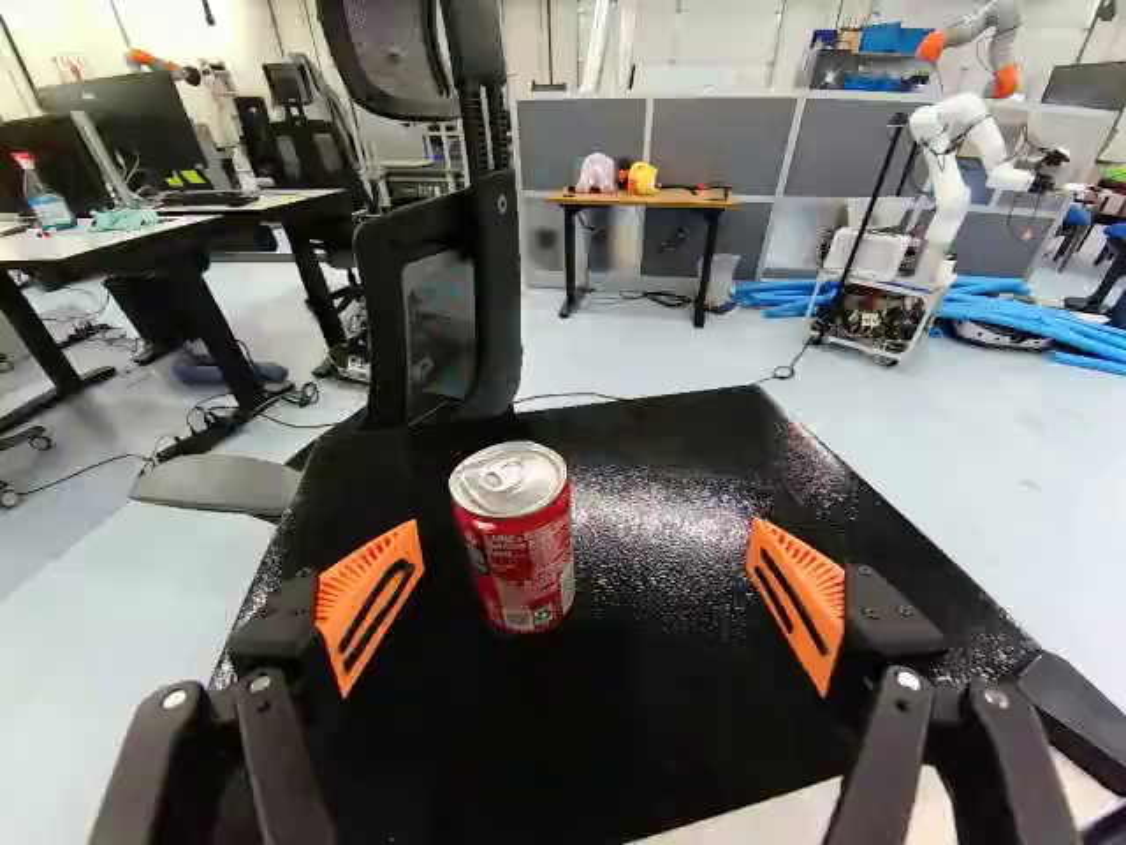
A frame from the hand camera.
how wide is the red can, more than 4 inches? True or false? -> False
How long would the red can be if I held it up to a ruler? -> Around 4 inches
I want to know how far the red can is from the camera. -> Around 8 inches
